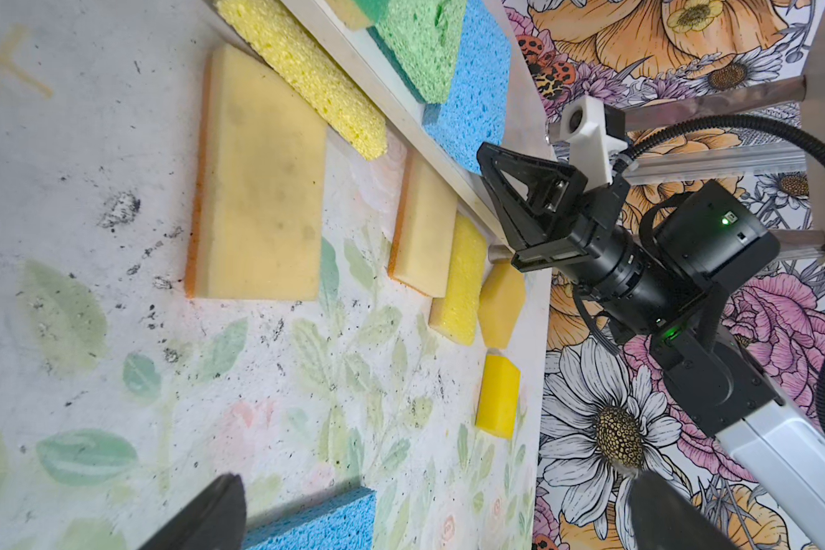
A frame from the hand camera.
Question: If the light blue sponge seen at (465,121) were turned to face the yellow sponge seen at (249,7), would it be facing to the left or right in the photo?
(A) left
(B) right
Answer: (A) left

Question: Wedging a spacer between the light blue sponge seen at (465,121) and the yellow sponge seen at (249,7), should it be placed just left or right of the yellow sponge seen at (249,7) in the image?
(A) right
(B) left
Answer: (A) right

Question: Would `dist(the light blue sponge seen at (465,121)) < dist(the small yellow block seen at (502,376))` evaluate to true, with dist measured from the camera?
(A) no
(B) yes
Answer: (B) yes

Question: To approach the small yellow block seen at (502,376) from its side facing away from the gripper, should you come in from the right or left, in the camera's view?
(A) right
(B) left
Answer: (A) right

